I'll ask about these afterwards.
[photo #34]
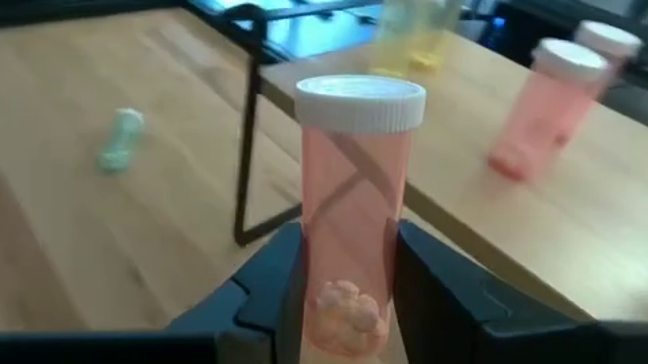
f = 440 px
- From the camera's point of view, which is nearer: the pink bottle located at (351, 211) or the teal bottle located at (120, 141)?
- the pink bottle
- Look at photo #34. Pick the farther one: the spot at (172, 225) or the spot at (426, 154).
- the spot at (172, 225)
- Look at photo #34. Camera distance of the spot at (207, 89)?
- ~49.8 cm
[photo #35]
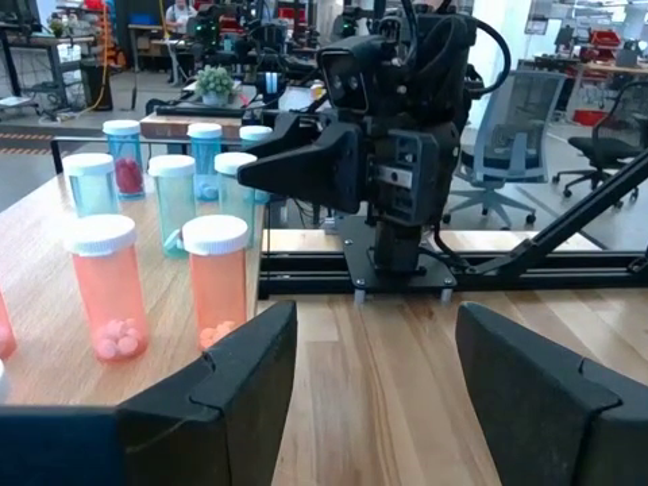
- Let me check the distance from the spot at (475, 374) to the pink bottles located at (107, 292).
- ~15.3 cm
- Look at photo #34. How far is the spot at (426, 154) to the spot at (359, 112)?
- ~14.7 cm
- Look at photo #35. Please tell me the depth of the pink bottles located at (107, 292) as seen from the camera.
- ~18.4 cm
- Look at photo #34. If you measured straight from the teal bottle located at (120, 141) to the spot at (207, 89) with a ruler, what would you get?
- ~14.8 cm
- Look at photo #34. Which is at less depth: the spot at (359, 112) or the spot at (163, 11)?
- the spot at (359, 112)
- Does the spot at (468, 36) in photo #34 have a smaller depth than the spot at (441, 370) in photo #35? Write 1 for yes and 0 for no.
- 0
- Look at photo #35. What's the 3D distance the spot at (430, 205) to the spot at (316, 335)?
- ~19.7 cm
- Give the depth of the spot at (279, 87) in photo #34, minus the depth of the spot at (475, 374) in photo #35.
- 14.5 cm
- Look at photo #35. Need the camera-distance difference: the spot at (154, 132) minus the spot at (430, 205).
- ~107.3 cm
